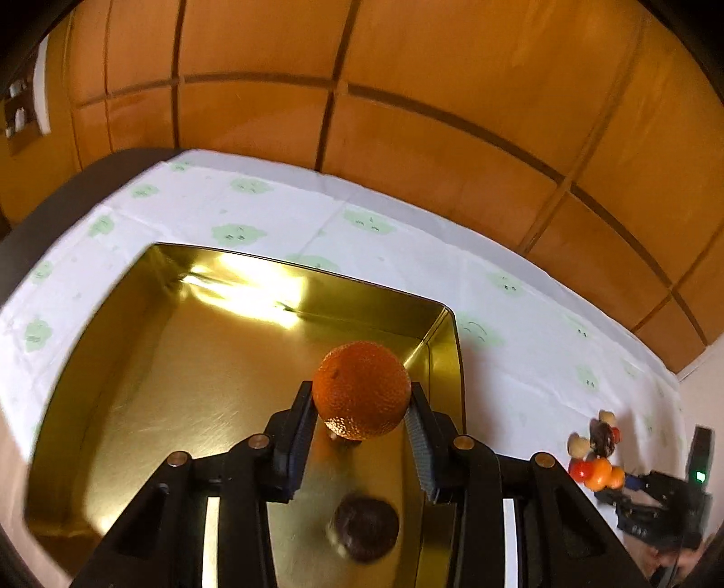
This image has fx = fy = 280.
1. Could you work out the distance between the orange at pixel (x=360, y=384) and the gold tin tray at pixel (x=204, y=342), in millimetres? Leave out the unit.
164
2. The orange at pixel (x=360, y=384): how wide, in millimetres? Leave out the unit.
37
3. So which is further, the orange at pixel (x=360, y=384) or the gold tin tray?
gold tin tray
